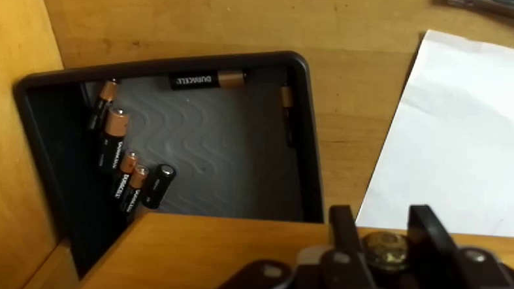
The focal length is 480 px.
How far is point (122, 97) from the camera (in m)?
0.318
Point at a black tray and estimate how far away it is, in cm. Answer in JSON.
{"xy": [164, 63], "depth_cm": 26.0}
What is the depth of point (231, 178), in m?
0.340
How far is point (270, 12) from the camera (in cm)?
28.9
